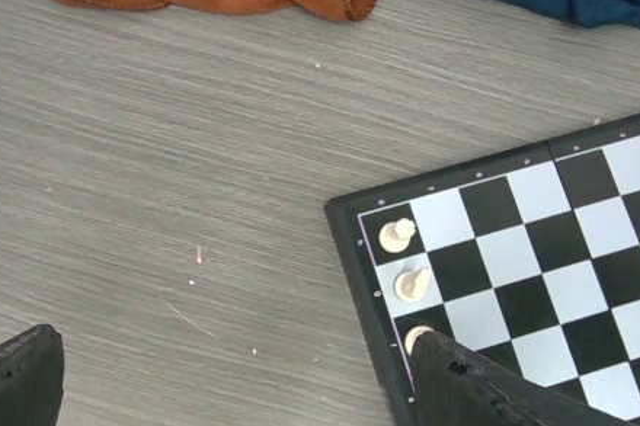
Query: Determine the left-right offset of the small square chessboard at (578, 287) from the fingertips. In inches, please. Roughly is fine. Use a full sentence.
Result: To be in line with the small square chessboard at (578, 287), the fingertips should slide 8 inches right.
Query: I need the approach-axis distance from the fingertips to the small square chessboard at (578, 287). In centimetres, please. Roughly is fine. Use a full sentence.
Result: Looking down the gripper's axis, the fingertips are behind the small square chessboard at (578, 287) by 15 centimetres.
